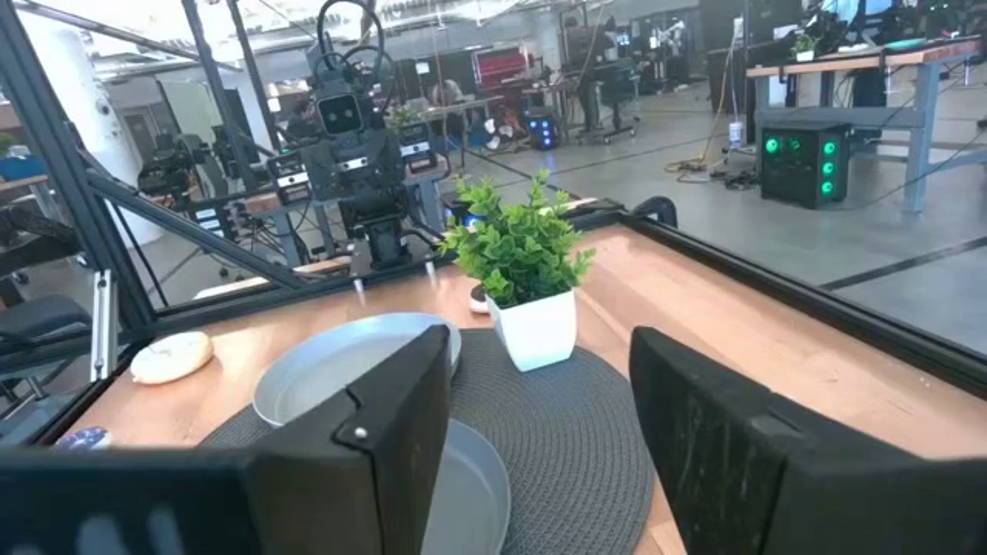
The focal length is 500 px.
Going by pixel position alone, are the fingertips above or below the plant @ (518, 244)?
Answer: below
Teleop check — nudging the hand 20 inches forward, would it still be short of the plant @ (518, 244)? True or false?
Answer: false
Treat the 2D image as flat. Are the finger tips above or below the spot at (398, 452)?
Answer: above
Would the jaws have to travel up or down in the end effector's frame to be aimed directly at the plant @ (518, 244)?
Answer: down
